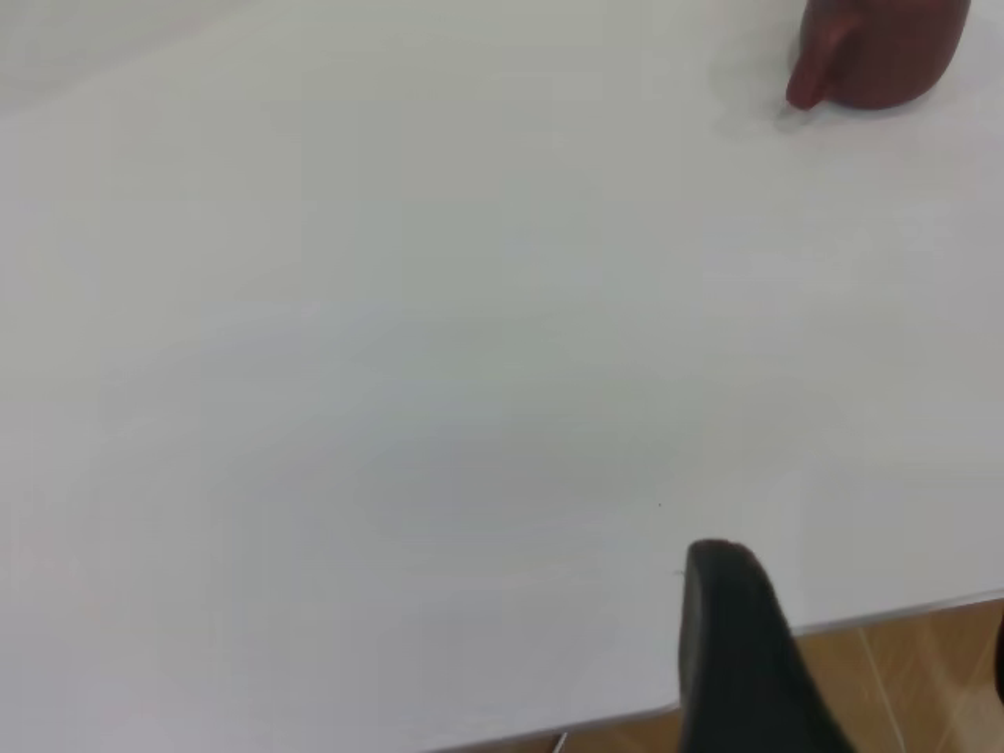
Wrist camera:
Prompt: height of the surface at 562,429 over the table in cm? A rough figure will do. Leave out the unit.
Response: 0

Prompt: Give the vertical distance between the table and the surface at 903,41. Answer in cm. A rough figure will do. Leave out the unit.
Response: 7

